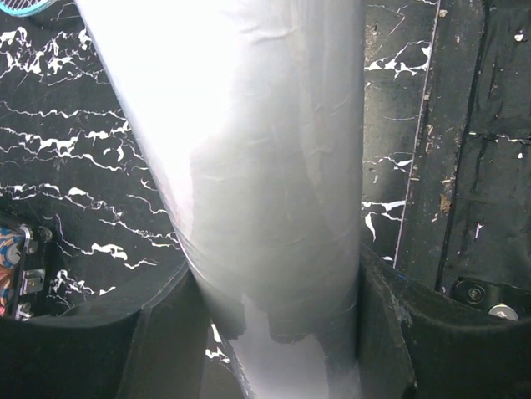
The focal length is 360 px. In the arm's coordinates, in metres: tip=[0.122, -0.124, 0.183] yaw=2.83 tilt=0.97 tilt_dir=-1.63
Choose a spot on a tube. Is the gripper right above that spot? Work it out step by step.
Tube: pixel (235, 69)
Going straight down, the gripper lands at: (351, 231)
Offset right in the picture ≈ 0.022 m, ignoring height (the point only appears left of the landing spot because of the viewpoint)
Offset up in the picture ≈ 0.037 m
Picture right, in the arm's axes = (cos(yaw), sin(yaw)) = (cos(2.83), sin(2.83)) = (-0.952, 0.307)
Picture up, in the arm's axes = (-sin(yaw), cos(yaw)) = (-0.307, -0.952)
Move = offset right · picture right + offset up · picture up = 0.022 · (-0.952, 0.307) + 0.037 · (-0.307, -0.952) = (-0.032, -0.028) m
New position = tip + move = (0.122, -0.124) + (-0.032, -0.028) = (0.090, -0.152) m
Distance to move = √((-0.032)² + (-0.028)²) = 0.043 m
Lined up (within 0.02 m)? 0.043 ≥ 0.02, so no
